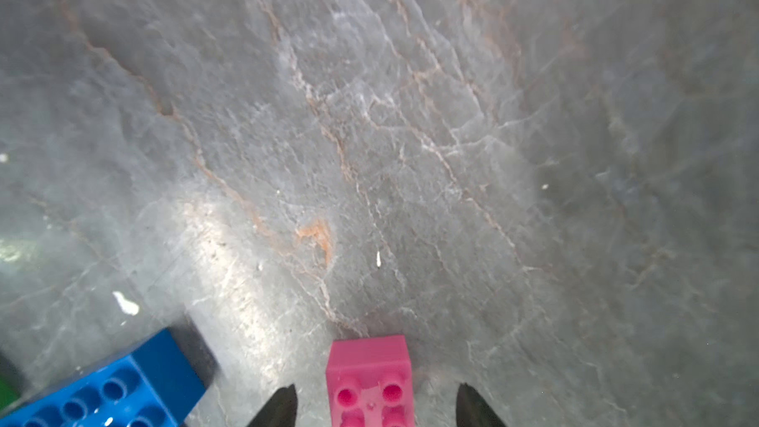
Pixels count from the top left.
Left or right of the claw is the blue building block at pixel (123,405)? left
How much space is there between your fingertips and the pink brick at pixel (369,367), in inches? 0.5 inches
